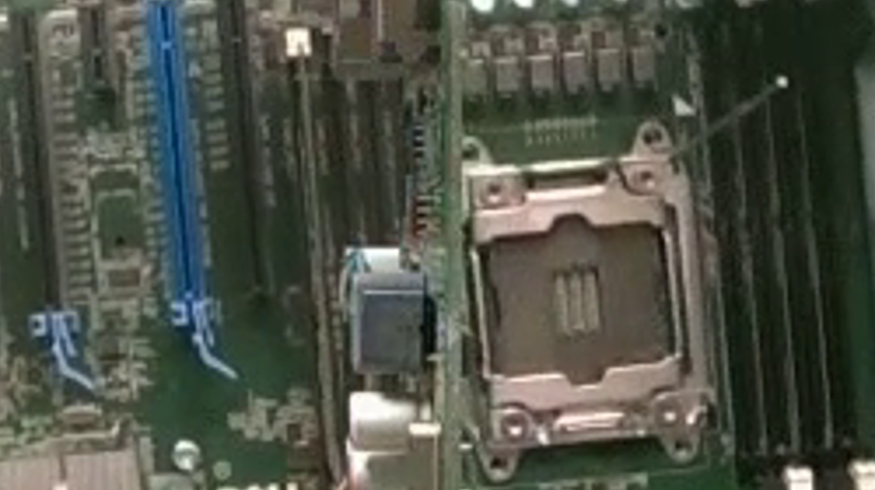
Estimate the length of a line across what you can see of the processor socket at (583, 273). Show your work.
Physical size ≈ 8.4 cm
Endpoints: (572, 163), (600, 441)
Size in the image = sqrt((600 - 572)^2 + (441 - 163)^2) = 279 px
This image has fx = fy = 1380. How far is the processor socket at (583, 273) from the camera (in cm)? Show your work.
Depth = focal length * physical size / size in the image = 1380 * 8.4 / 279 = 41.5 cm
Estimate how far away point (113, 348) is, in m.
0.412
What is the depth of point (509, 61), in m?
0.414
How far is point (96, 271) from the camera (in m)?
0.412
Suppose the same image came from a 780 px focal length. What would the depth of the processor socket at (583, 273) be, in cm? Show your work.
Depth = focal length * physical size / size in the image = 780 * 8.4 / 279 = 23.5 cm
